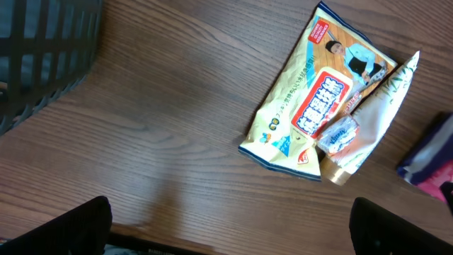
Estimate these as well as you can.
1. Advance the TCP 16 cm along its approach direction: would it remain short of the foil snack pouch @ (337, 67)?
yes
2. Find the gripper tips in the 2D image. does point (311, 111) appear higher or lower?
higher
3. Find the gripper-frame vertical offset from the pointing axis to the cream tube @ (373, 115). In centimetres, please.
down 5.8 cm
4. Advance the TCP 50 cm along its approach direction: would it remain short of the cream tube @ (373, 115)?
no
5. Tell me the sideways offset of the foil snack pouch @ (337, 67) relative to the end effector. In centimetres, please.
right 15.4 cm
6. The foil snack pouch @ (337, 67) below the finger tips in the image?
no
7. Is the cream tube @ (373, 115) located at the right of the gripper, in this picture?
yes
